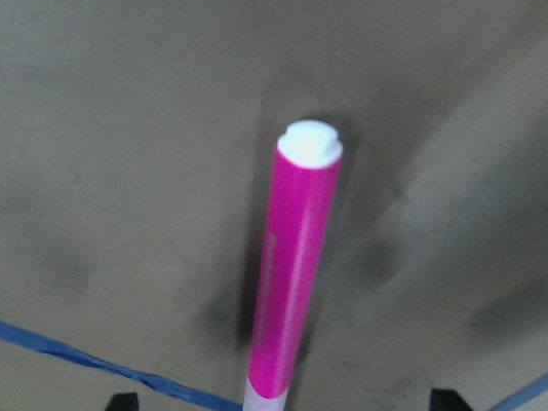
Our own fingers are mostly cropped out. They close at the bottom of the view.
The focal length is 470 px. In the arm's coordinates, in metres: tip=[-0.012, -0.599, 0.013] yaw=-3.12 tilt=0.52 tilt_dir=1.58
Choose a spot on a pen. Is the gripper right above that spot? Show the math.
Pen: pixel (296, 293)
Spot straight below the gripper: (281, 393)
Gap right in the picture ≈ 0.003 m
Gap up in the picture ≈ 0.048 m
Picture right, in the arm's axes = (cos(yaw), sin(yaw)) = (cos(-3.12), sin(-3.12)) = (-1.000, -0.022)
Picture up, in the arm's axes = (-sin(yaw), cos(yaw)) = (0.022, -1.000)
Move = gap right × picture right + gap up × picture up = 0.003 × (-1.000, -0.022) + 0.048 × (0.022, -1.000) = (-0.002, -0.048) m
Target = tip + move = (-0.012, -0.599) + (-0.002, -0.048) = (-0.014, -0.647) m
Length of the move = √((-0.002)² + (-0.048)²) = 0.048 m
Lined up (within 0.02 m)? 0.048 ≥ 0.02, so no
